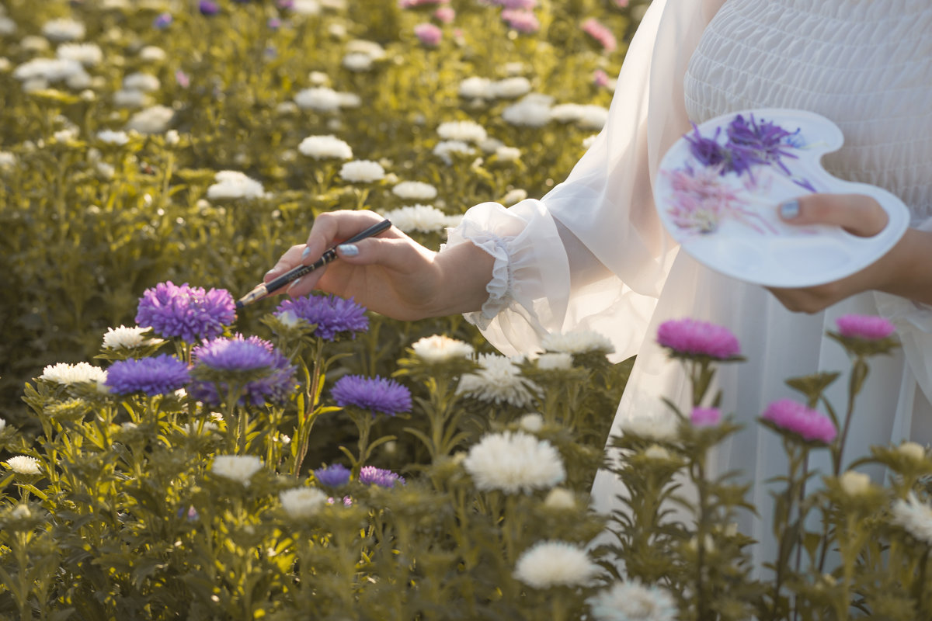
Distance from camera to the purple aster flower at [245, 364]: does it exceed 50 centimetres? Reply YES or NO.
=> YES
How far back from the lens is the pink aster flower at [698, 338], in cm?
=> 100.0 centimetres
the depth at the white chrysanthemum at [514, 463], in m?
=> 1.020 metres
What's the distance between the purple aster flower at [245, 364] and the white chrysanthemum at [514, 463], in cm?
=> 24.5 centimetres
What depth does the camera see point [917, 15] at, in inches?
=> 48.0 inches
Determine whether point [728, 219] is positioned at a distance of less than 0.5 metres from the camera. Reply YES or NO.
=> NO
